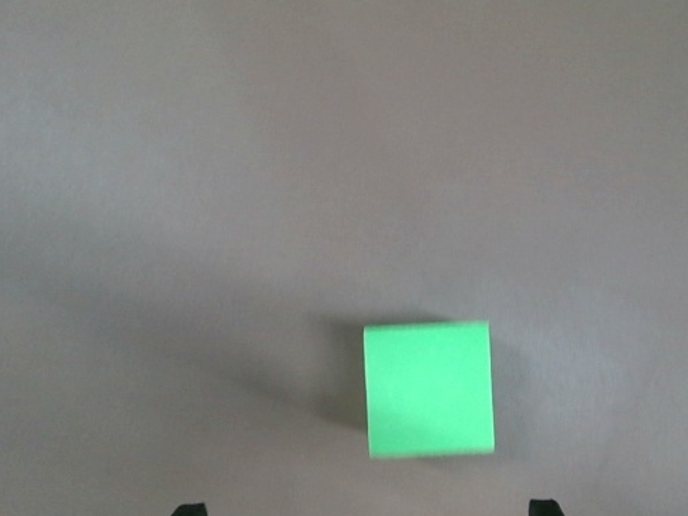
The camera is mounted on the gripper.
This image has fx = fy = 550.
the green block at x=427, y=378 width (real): 5.9 cm
